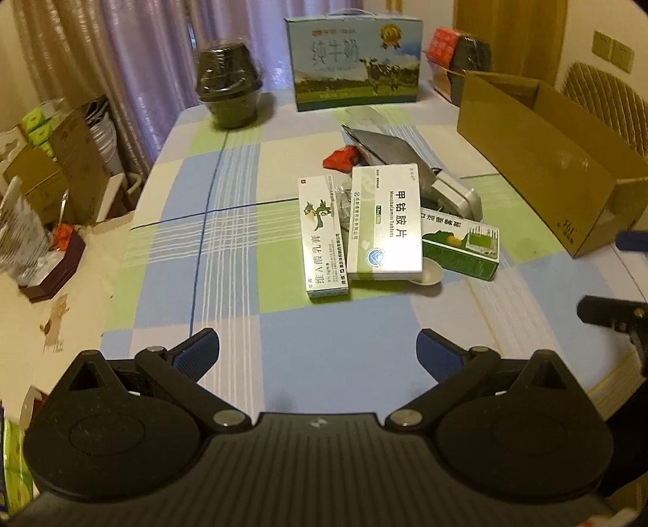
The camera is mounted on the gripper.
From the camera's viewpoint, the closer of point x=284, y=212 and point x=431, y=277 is point x=431, y=277.
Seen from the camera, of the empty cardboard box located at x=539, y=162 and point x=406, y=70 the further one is point x=406, y=70.
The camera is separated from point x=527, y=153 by 336 millimeters.
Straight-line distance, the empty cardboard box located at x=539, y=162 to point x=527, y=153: 25 millimeters.
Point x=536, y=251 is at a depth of 311 millimeters.
